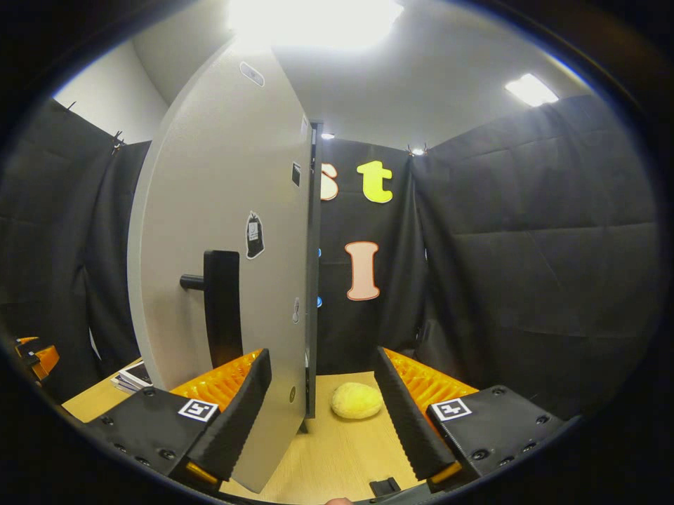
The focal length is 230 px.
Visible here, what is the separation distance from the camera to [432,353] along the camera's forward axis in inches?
34.58

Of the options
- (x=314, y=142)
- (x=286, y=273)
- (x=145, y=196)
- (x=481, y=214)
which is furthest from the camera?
(x=481, y=214)

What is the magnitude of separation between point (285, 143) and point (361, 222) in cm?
75.3

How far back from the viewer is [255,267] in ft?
0.721

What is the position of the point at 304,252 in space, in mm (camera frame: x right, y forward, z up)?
(-58, 399, -1)

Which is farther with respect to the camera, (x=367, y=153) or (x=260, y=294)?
(x=367, y=153)

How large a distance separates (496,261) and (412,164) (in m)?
0.768

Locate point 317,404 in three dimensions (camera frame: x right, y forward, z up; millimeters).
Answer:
(-54, 573, -561)

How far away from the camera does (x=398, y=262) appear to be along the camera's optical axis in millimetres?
1034

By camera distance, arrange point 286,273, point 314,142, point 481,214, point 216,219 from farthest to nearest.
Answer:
point 481,214 → point 314,142 → point 286,273 → point 216,219

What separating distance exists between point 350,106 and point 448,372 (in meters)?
1.942

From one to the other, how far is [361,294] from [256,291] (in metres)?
0.798

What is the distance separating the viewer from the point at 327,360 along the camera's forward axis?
90.5cm

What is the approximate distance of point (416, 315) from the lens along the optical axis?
98.7cm

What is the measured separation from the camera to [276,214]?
0.900 ft

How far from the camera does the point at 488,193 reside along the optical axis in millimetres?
676

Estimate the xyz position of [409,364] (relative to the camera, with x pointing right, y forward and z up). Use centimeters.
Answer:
(4.5, 11.5, -7.6)

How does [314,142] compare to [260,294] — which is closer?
[260,294]

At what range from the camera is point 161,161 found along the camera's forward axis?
0.091 meters

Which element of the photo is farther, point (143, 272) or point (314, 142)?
point (314, 142)

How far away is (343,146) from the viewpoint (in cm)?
107.7

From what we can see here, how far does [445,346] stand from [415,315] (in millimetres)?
229

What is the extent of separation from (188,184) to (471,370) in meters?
1.026
